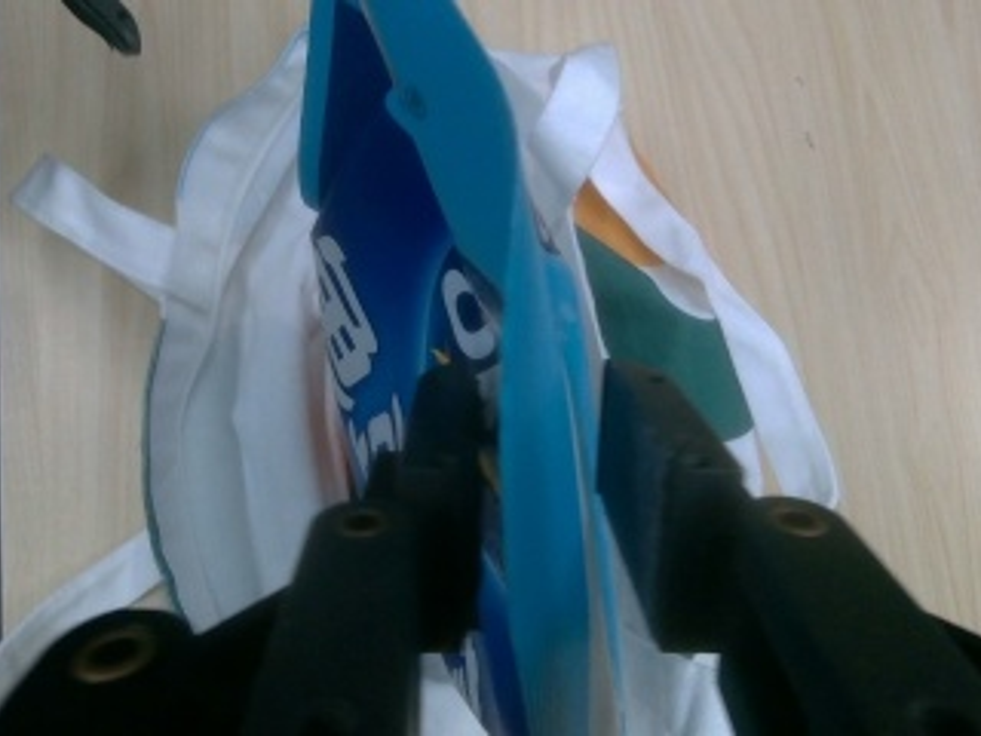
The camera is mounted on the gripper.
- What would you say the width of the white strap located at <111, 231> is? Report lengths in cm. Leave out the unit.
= 2
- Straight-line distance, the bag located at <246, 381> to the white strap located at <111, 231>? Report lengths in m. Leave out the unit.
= 0.07
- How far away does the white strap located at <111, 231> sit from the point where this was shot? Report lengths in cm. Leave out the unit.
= 24
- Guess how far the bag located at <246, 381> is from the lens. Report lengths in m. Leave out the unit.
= 0.26
